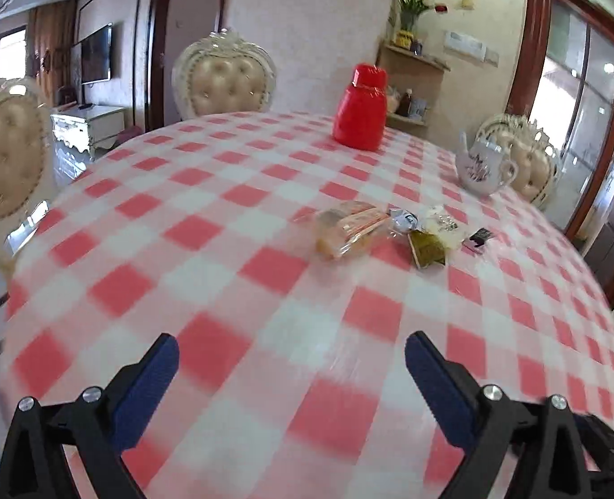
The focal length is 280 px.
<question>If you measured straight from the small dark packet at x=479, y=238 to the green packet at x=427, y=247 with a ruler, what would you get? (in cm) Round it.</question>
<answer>roughly 16 cm</answer>
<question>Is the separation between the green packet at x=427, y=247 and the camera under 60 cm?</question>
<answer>yes</answer>
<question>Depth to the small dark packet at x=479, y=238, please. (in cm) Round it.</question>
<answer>The small dark packet at x=479, y=238 sits about 40 cm away.</answer>
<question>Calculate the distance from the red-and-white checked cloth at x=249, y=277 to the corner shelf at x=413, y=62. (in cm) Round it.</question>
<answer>Roughly 154 cm.</answer>
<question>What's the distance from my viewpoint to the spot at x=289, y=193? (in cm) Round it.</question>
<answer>43 cm, roughly.</answer>
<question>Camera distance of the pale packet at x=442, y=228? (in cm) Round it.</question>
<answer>Estimated at 40 cm.</answer>
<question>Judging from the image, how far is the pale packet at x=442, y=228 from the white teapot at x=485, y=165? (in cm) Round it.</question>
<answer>Somewhere around 36 cm.</answer>
